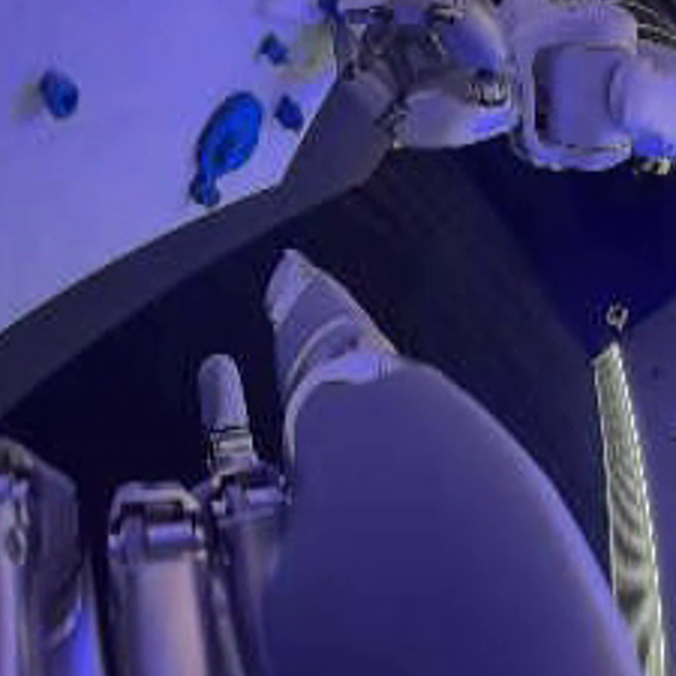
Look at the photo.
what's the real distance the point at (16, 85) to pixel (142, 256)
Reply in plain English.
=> A straight line from the point at (16, 85) to pixel (142, 256) would be 21.2 centimeters long.
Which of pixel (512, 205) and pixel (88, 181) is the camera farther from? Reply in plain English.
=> Of pixel (512, 205) and pixel (88, 181), the one farther from the camera is pixel (512, 205).
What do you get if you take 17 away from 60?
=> Taking 17 away from 60 leaves 43.
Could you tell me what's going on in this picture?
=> Under purplish light, mechanical robot fingers are seen close up near a pale surface with a few blue objects on it, with more machine parts at the top right.
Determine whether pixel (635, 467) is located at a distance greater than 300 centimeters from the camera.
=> no
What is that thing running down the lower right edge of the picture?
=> A pale, ridged strip
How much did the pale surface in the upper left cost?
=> Can't tell from the photo.
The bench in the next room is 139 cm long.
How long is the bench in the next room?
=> 139 cm
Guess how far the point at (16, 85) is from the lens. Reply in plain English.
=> Seen from the camera, the point at (16, 85) lies at a depth of 12.1 centimeters.
